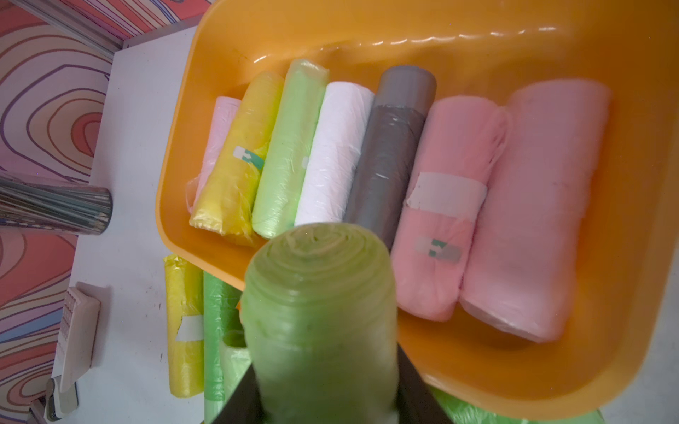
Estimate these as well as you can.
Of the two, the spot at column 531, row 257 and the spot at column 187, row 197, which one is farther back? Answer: spot at column 187, row 197
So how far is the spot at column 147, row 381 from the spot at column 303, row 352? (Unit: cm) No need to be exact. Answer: 42
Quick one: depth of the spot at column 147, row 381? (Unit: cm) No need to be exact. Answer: 34
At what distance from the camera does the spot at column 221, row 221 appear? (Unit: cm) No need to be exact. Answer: 21
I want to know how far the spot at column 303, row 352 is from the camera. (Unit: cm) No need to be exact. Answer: 6
